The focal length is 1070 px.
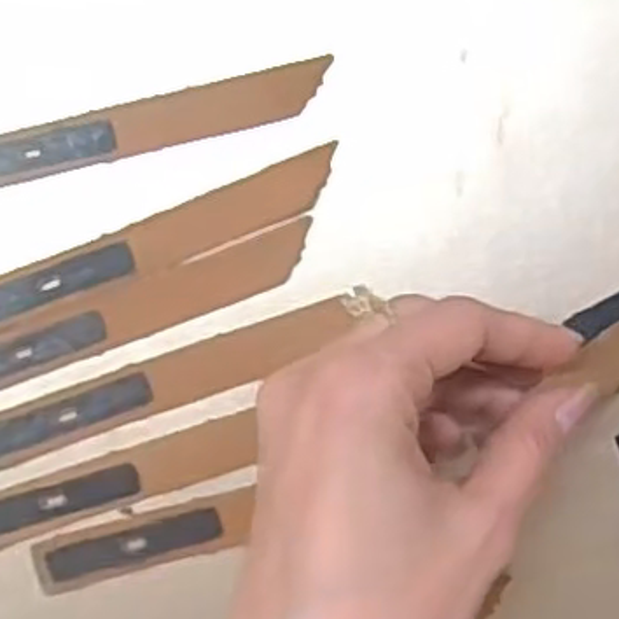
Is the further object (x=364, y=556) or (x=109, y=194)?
(x=109, y=194)

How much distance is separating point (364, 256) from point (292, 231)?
0.024 meters

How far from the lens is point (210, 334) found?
33.6cm

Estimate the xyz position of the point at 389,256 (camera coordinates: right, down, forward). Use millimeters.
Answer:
(25, -17, 329)

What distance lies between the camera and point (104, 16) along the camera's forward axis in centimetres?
33.7

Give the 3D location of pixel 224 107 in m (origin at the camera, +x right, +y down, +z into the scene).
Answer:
(-0.026, -0.063, 0.333)

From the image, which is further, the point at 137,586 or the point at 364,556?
the point at 137,586

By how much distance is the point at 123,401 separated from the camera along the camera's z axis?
340mm

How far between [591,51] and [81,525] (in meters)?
0.215

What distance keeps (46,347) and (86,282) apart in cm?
2.3

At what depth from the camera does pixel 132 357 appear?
0.338 m

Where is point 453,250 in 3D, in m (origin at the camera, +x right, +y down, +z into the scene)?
(0.045, -0.018, 0.326)

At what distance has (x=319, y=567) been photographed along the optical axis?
248 mm

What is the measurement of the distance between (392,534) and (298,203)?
121 millimetres

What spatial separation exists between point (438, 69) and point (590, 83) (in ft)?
0.158

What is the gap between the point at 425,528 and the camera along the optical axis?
0.253 m

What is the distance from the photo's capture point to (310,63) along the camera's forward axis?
330mm

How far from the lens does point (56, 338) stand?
1.117ft

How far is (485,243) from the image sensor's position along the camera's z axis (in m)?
0.325

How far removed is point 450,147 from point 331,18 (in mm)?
55
